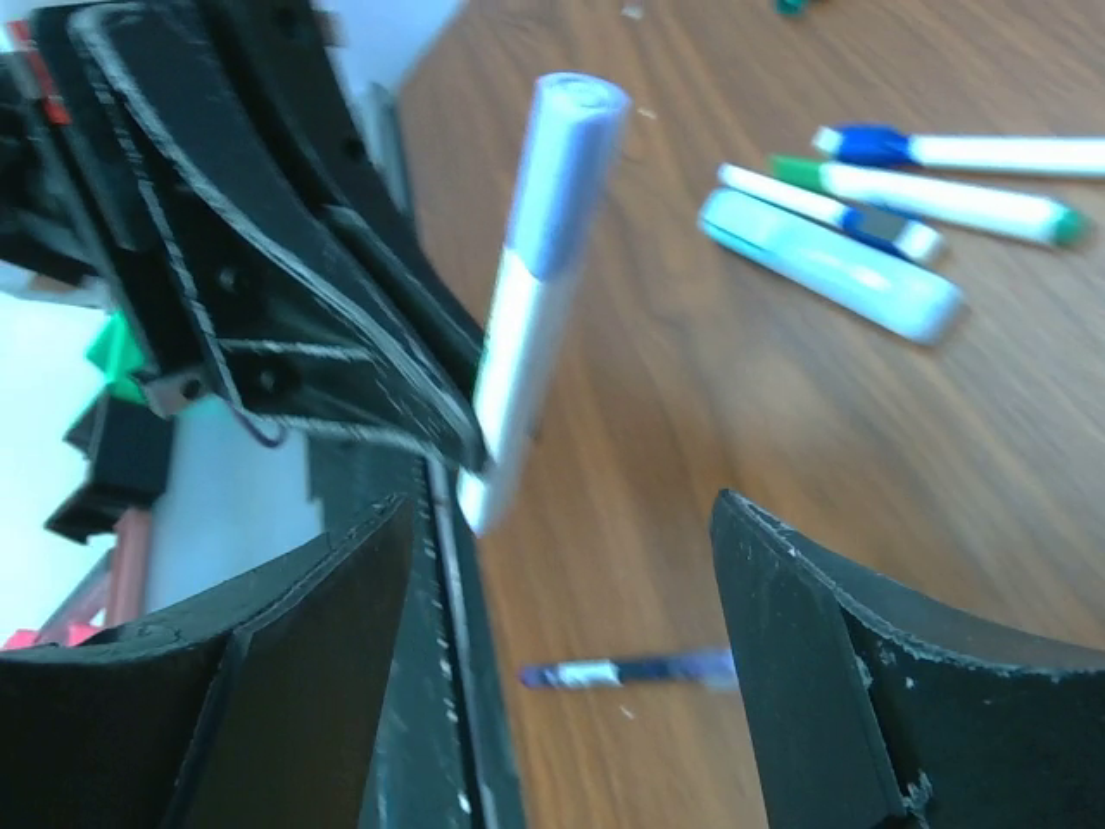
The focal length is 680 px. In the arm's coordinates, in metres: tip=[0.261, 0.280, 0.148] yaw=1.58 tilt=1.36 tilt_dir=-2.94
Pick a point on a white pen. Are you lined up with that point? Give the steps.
White pen: pixel (577, 113)
Spot straight below the gripper: (818, 587)
Gap right in the picture ≈ 0.051 m, after correcting for the viewing angle (in raw pixels, the point is left of the landing spot)
Gap up in the picture ≈ 0.036 m
Picture right, in the arm's axes = (cos(yaw), sin(yaw)) = (cos(1.58), sin(1.58)) = (-0.009, 1.000)
Picture up, in the arm's axes = (-sin(yaw), cos(yaw)) = (-1.000, -0.009)
Move = gap right × picture right + gap up × picture up = 0.051 × (-0.009, 1.000) + 0.036 × (-1.000, -0.009) = (-0.036, 0.051) m
Target = tip + move = (0.261, 0.280) + (-0.036, 0.051) = (0.225, 0.331) m
Distance to move = √((-0.036)² + 0.051²) = 0.062 m
Lined up (within 0.02 m)? 0.062 ≥ 0.02, so no
